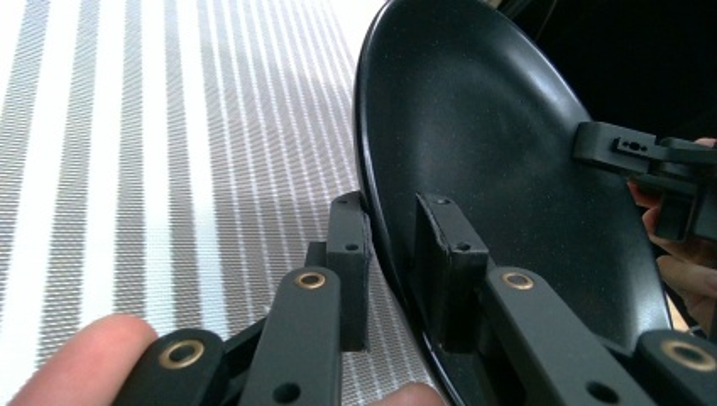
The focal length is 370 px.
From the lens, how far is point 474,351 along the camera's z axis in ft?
0.255

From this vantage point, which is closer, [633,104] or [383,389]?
[383,389]

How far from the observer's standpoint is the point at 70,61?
19.3cm

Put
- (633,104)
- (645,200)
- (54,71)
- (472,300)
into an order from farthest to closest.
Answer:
(633,104) > (645,200) > (54,71) > (472,300)

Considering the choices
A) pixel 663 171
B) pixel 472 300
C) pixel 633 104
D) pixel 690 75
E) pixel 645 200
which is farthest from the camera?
pixel 633 104

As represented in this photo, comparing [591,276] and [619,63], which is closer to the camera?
[591,276]

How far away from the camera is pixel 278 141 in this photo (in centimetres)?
25.1

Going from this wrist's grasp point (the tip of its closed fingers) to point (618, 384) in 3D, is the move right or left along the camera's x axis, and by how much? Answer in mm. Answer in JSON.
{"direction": "right", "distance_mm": 24}

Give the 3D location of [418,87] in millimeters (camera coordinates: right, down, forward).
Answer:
(28, -55, 174)

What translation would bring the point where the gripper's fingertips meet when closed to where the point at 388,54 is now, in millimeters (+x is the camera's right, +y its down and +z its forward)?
(3, -72, 47)

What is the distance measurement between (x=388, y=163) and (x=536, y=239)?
10.1 centimetres

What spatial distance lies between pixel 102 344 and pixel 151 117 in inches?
7.18

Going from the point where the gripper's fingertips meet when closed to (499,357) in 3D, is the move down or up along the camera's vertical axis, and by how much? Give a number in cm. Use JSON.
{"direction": "down", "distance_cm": 2.3}

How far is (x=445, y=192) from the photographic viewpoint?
16.7 cm

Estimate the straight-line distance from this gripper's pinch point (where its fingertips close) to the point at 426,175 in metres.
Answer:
0.058

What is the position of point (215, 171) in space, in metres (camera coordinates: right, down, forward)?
(-0.082, -0.018, 0.210)

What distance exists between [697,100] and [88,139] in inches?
62.83

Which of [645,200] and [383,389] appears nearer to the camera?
[383,389]

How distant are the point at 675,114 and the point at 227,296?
1562mm

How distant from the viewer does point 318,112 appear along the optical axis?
0.956 ft

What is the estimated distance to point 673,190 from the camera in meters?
0.219

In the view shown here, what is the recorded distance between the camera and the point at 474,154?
18.9cm

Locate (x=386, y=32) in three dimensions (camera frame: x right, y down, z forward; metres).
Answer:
(0.012, -0.074, 0.160)

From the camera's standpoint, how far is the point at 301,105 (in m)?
0.284

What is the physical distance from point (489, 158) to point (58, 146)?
0.210 metres

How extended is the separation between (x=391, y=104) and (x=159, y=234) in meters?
0.125

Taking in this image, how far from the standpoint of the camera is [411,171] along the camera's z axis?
0.157m
